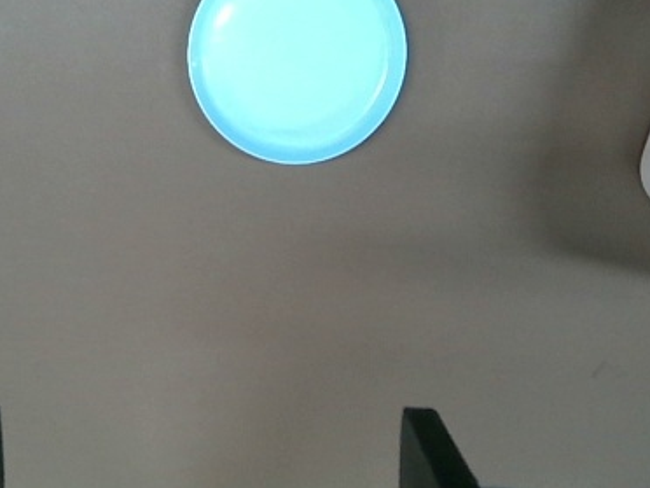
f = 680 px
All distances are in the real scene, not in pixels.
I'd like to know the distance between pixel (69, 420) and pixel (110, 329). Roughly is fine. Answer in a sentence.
The segment joining pixel (69, 420) and pixel (110, 329) has a length of 11 cm.
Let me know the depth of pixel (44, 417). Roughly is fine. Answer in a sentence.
Pixel (44, 417) appears at a camera distance of 67 cm.
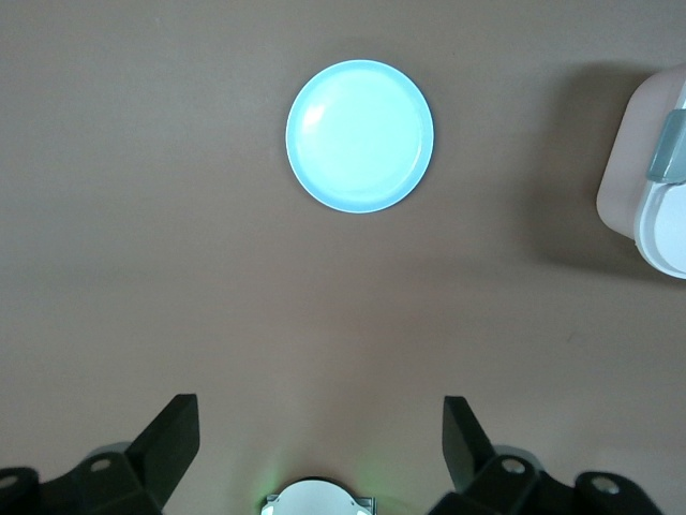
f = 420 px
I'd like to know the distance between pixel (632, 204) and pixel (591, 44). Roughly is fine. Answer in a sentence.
The segment joining pixel (632, 204) and pixel (591, 44) has a length of 21 cm.
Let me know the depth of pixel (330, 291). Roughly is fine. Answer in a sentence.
Pixel (330, 291) appears at a camera distance of 60 cm.
